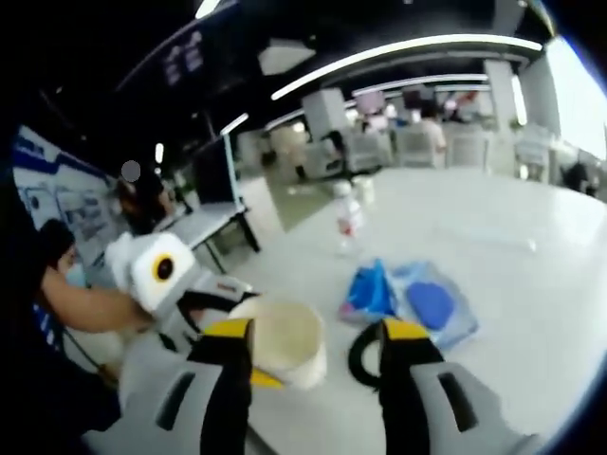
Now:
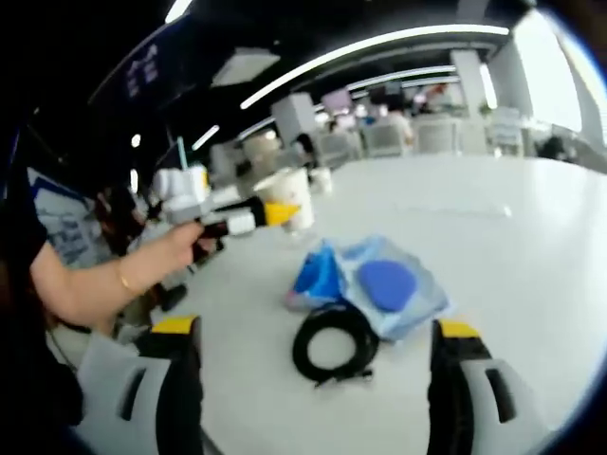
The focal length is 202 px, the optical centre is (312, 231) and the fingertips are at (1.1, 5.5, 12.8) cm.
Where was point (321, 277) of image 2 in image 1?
[376, 294]
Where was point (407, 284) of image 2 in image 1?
[447, 306]
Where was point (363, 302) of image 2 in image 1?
[413, 320]
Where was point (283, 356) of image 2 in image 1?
[339, 363]
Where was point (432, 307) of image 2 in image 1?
[466, 328]
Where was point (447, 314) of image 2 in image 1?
[477, 335]
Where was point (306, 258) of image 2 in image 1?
[357, 272]
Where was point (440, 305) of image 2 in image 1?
[472, 327]
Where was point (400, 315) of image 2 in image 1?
[442, 333]
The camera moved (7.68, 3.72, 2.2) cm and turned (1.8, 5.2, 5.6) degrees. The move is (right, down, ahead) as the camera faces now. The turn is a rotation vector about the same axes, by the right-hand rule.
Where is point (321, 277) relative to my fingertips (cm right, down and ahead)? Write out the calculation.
In image 1: (376, 294)
Lens distortion: too large to triangulate
Depth ≈ 30.5 cm
Right of the camera ≈ 1.5 cm
Down from the camera ≈ 7.1 cm
Offset = (right, down, depth) − fingertips = (1.5, 7.1, 30.5) − (1.1, 5.5, 12.8) = (0.4, 1.6, 17.7) cm
Is that point where the fingertips would close? no
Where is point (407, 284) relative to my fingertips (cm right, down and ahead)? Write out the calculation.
In image 1: (447, 306)
Lens distortion: too large to triangulate
Depth ≈ 25.3 cm
Right of the camera ≈ 13.3 cm
Down from the camera ≈ 7.5 cm
Offset = (right, down, depth) − fingertips = (13.3, 7.5, 25.3) − (1.1, 5.5, 12.8) = (12.2, 2.0, 12.5) cm
Is that point where the fingertips would close? no
